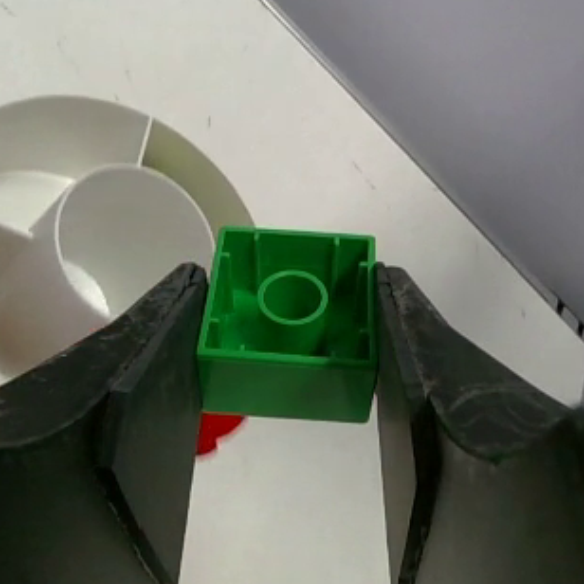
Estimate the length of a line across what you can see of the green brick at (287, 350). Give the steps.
Real span ≈ 3.6 cm
Endpoints: (283, 415), (295, 232)
Span in the image = √((295 - 283)² + (415 - 232)²) = 183 px
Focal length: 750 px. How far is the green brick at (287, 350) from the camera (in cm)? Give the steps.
Distance from the camera = focal length × real span / span in the image = 750 × 3.6 / 183 = 14.8 cm
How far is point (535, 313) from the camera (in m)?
0.604
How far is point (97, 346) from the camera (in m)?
0.100
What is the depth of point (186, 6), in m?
0.499
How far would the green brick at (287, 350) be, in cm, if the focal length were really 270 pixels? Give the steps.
Distance from the camera = focal length × real span / span in the image = 270 × 3.6 / 183 = 5.3 cm
